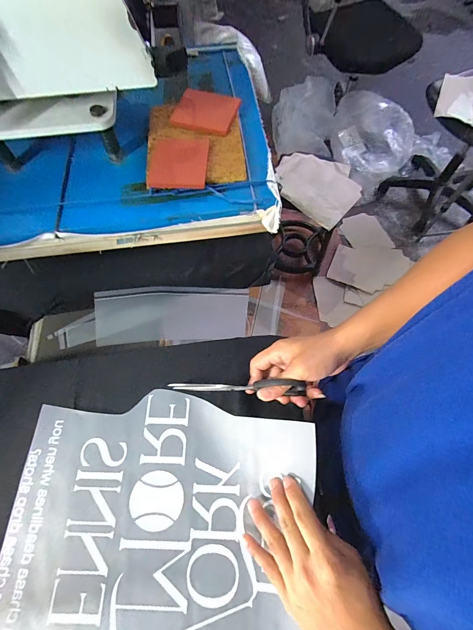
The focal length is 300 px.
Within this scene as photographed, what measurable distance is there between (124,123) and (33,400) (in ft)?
1.416

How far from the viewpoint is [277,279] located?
5.112 feet

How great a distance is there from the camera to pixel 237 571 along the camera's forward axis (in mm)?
349

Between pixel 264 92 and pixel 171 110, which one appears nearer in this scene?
pixel 171 110

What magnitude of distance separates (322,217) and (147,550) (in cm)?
110.1

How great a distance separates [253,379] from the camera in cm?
40.4

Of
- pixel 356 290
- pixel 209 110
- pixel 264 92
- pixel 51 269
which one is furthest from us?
pixel 356 290

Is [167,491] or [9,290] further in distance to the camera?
[9,290]

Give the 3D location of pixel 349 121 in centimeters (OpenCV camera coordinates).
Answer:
(66.0, -113.9, 178.6)

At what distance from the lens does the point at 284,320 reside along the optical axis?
58.08 inches

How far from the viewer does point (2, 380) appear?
43.7cm

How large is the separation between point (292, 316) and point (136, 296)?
1.010 meters

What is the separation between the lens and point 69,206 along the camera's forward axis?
0.415 metres

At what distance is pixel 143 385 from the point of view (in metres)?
0.440

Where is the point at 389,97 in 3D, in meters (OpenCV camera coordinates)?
(0.926, -1.315, 1.838)

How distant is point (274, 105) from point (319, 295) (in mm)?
1290

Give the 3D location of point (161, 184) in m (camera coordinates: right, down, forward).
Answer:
(-0.101, -0.177, 0.412)

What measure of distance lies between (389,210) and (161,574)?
2.045m

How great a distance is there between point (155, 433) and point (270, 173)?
399 mm

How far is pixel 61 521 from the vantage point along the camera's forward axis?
371mm

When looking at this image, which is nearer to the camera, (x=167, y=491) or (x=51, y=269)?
(x=167, y=491)

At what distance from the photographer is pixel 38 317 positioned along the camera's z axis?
578 millimetres

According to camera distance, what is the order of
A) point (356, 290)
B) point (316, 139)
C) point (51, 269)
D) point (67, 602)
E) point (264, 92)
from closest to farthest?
1. point (67, 602)
2. point (51, 269)
3. point (264, 92)
4. point (356, 290)
5. point (316, 139)
